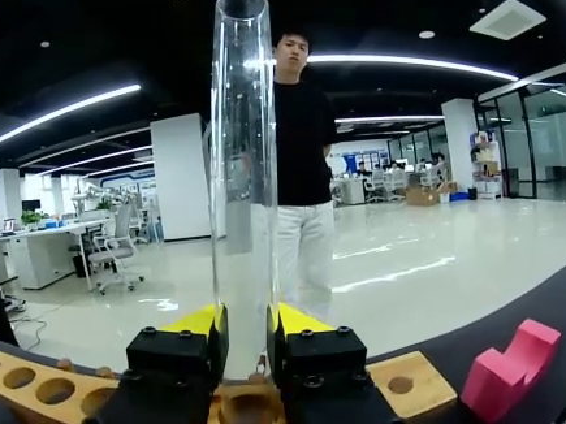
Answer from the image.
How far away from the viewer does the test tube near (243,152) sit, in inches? About 3.4 inches.
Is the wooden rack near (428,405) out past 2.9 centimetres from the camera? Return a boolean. true
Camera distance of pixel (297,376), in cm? About 6.9 centimetres.
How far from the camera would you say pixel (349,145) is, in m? The camera is 5.722 metres from pixel (349,145).
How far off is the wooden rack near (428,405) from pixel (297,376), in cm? 5.2 centimetres or so.
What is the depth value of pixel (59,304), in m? 1.960 metres.
